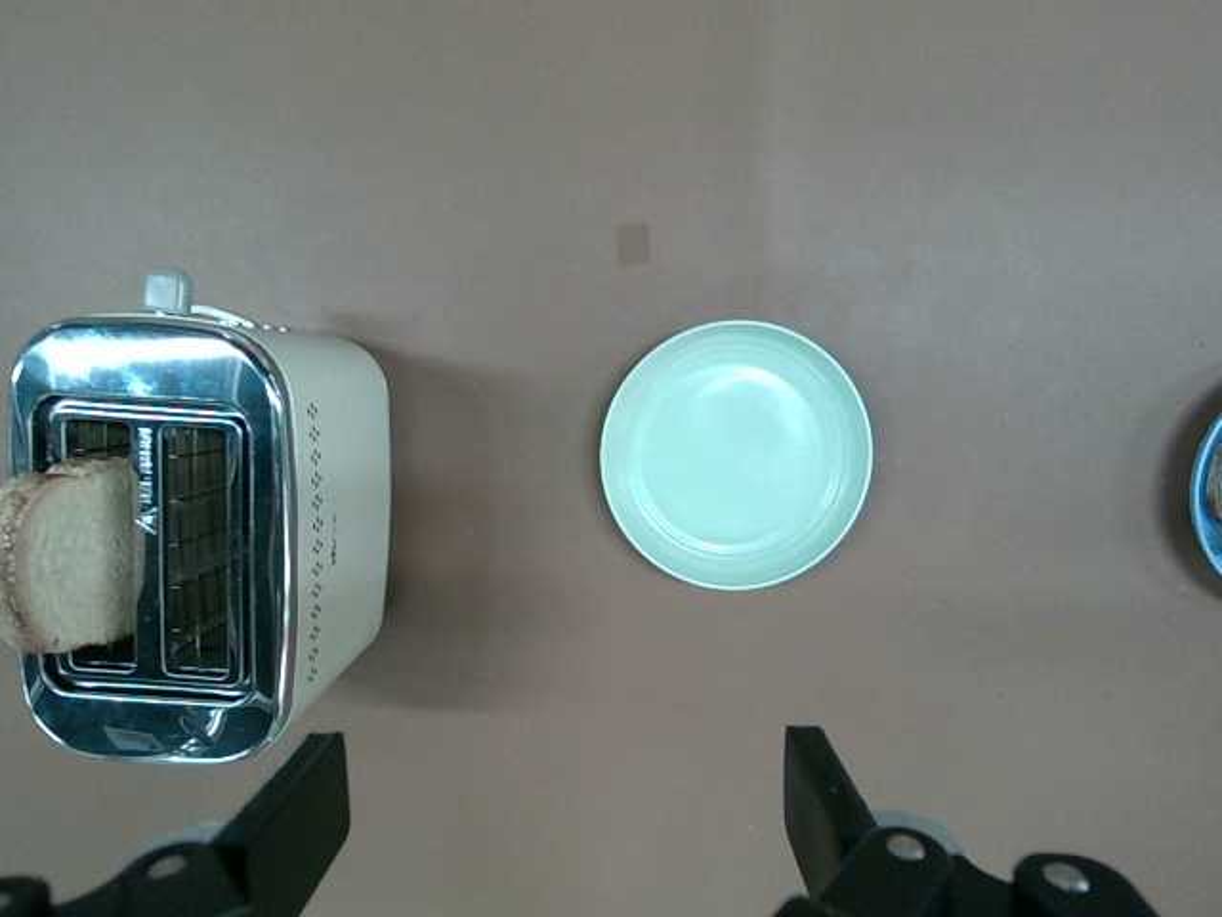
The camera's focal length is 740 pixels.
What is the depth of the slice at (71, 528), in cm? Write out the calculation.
Real size ≈ 9.8 cm
Edges: (71, 461), (71, 650)
Size in the image = 650 - 461 = 189 px
Depth = focal length × real size / size in the image = 740 × 9.8 / 189 = 38.4 cm
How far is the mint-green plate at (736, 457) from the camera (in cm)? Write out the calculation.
Real size ≈ 20.0 cm
Edges: (600, 455), (871, 455)
Size in the image = 871 - 600 = 271 px
Depth = focal length × real size / size in the image = 740 × 20.0 / 271 = 54.6 cm
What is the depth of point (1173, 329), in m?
0.547
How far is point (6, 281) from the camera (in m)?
0.558
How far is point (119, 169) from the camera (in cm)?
54.7
